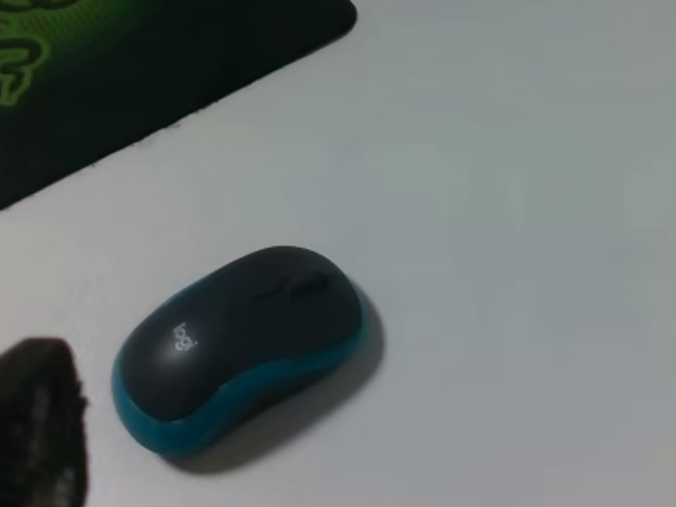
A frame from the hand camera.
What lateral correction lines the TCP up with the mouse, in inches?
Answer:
left 3 in
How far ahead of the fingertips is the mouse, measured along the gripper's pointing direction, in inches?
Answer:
8 in
